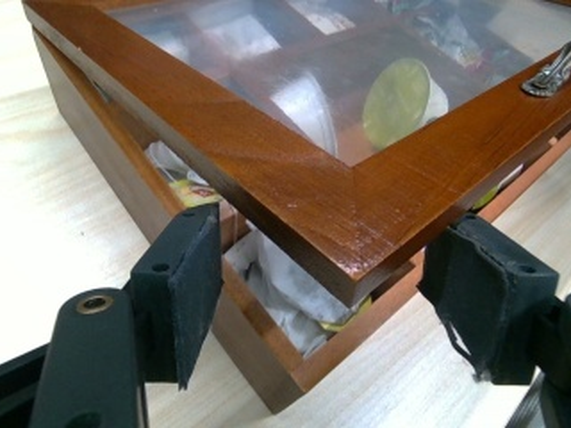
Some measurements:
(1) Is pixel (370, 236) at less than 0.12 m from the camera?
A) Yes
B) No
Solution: A) Yes
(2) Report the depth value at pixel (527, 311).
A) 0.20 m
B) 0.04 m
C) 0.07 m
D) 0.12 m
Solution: C) 0.07 m
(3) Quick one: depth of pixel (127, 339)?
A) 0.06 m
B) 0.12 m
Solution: A) 0.06 m
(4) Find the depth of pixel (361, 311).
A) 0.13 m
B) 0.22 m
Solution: A) 0.13 m
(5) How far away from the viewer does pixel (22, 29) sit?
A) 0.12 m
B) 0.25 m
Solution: B) 0.25 m
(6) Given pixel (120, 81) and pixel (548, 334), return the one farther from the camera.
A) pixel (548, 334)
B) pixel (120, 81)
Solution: B) pixel (120, 81)
